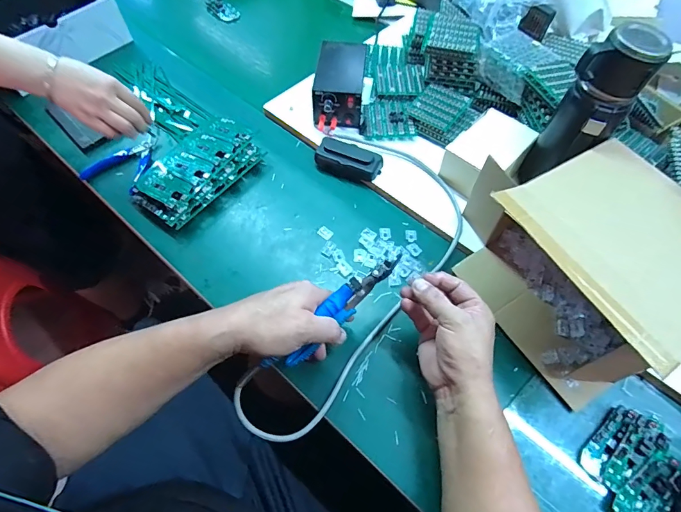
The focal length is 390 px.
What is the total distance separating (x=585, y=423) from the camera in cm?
44.4

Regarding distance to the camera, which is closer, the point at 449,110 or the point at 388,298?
the point at 388,298

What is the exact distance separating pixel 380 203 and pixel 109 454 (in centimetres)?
52.0

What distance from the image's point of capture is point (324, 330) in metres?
0.390

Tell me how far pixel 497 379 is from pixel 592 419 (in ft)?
0.354

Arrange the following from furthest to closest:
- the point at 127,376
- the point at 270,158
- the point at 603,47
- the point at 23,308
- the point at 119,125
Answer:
1. the point at 23,308
2. the point at 270,158
3. the point at 119,125
4. the point at 603,47
5. the point at 127,376

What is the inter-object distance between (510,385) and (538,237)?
19.5 cm

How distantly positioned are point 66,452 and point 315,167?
48.1 cm

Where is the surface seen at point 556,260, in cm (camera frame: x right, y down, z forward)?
(21.2, 0.5, 38.0)

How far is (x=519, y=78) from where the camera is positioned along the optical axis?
619 mm

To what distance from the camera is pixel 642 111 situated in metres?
0.598

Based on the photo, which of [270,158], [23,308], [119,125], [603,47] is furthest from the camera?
[23,308]

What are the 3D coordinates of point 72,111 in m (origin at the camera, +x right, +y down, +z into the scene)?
(-0.349, -0.187, 0.513)

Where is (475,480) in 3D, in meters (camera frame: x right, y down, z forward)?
(0.126, 0.209, 0.360)

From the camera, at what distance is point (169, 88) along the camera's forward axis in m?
0.749

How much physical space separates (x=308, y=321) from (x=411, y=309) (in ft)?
0.405

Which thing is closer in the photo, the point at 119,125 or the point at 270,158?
the point at 119,125

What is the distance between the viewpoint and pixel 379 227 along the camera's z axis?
583mm

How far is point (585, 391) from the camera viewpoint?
45.2 cm

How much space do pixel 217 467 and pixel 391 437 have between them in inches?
10.86

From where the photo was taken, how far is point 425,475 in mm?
421

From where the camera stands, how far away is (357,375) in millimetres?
477
